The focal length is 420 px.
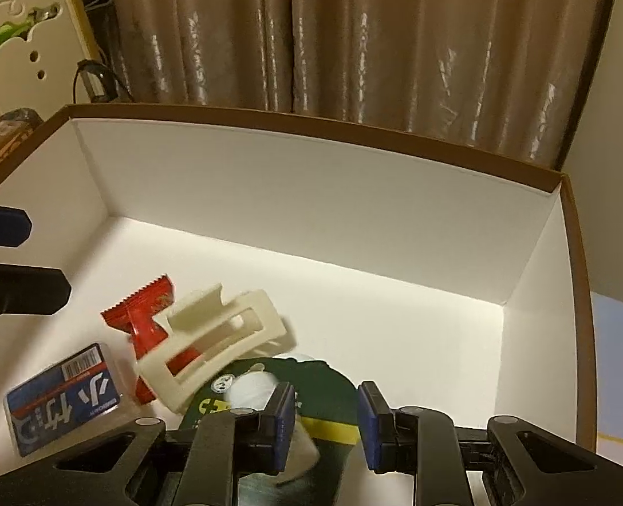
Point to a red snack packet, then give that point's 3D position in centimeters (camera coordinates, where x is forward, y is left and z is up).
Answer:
(145, 317), at (24.1, 10.0, -3.7)

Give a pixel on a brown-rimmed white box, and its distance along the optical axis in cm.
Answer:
(323, 128), 22.2 cm

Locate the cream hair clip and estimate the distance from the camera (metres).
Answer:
[214,346], 0.232 metres

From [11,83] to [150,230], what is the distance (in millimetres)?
745

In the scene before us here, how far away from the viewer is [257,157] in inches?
9.71

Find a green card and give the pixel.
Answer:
(323, 403)

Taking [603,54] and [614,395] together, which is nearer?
[614,395]

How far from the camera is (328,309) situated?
10.76 inches

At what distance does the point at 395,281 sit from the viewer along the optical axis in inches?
11.18

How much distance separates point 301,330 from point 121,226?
18.4 cm

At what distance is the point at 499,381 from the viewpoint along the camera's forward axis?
230 mm

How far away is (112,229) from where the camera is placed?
1.093 ft

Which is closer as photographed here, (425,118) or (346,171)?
(346,171)

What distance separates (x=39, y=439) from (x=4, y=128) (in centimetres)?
28.8

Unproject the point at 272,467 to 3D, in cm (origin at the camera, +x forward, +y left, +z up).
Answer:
(8.7, 0.9, -4.8)

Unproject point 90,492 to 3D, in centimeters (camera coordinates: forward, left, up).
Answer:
(5.3, 3.5, -3.7)

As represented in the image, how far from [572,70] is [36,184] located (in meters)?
1.055

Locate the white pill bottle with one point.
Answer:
(254, 388)

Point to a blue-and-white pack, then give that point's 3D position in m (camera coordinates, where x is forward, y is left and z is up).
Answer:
(65, 406), at (0.198, 0.138, -0.082)

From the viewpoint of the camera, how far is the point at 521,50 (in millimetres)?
869

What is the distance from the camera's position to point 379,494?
0.189 m

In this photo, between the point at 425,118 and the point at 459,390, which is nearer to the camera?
the point at 459,390

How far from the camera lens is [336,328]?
264 millimetres
